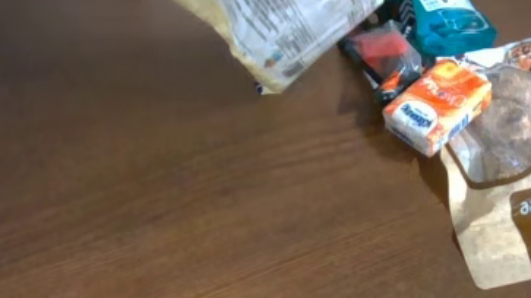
the small orange packet length estimate = 0.078 metres
grip width for the small orange packet = 0.053 metres
camera range to the small orange packet = 0.375 metres
